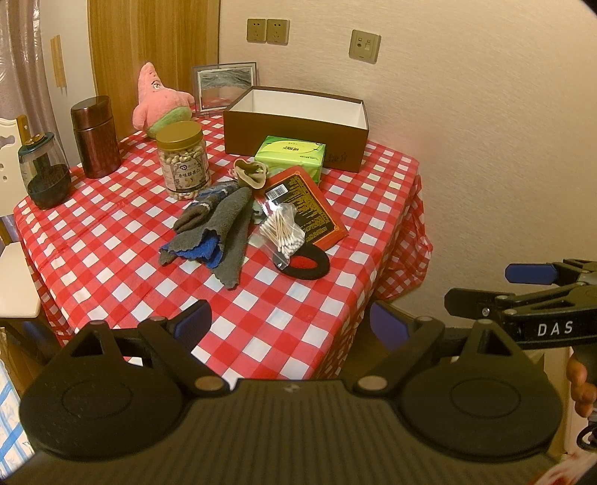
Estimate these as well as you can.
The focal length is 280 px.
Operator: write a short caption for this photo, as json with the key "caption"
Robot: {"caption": "a robot gripper facing a checked table with cloths, a jar, a plush toy and an open box"}
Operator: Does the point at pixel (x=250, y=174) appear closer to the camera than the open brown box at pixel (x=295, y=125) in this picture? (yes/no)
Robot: yes
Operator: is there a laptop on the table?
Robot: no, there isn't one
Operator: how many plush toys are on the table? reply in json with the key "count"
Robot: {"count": 1}
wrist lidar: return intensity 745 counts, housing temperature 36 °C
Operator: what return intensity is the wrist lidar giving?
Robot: the wrist lidar's return intensity is 745 counts.
